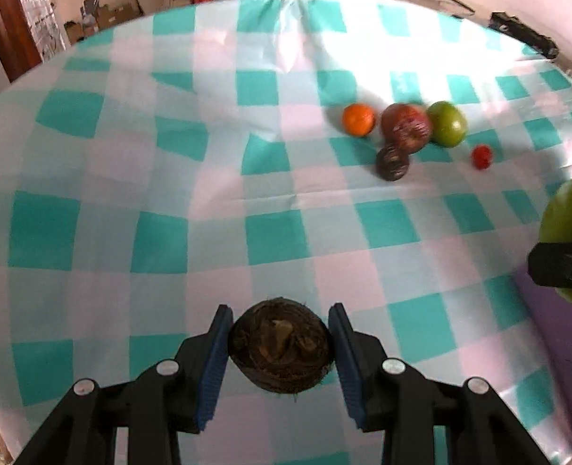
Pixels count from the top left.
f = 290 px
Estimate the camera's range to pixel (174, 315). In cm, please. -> About 23.0 cm
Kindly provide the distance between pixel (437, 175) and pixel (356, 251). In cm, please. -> About 16.7 cm
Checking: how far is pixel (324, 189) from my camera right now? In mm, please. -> About 311 mm
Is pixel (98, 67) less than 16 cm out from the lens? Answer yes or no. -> No
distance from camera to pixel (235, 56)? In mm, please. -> About 336 mm
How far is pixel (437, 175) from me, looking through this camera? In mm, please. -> About 328 mm
